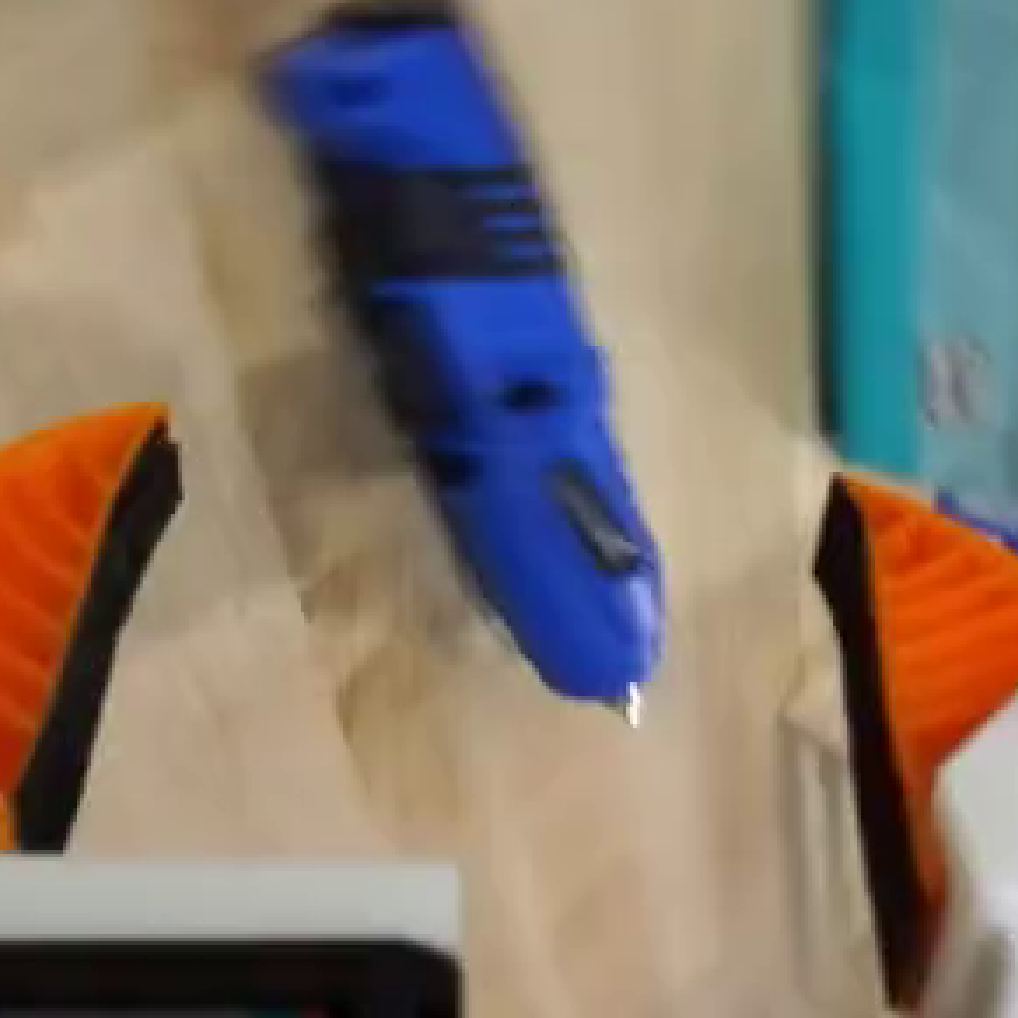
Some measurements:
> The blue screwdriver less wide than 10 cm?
yep
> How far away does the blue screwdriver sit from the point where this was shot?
The scene depth at the blue screwdriver is 27.4 cm.
